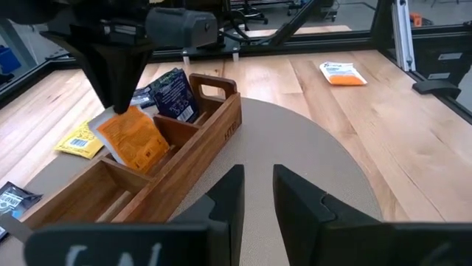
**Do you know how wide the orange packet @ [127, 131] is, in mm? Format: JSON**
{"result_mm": 74}

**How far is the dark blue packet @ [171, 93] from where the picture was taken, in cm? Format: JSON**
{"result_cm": 29.0}

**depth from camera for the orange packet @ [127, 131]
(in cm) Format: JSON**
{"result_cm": 24.2}

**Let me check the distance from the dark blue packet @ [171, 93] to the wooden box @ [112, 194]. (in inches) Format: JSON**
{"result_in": 5.1}

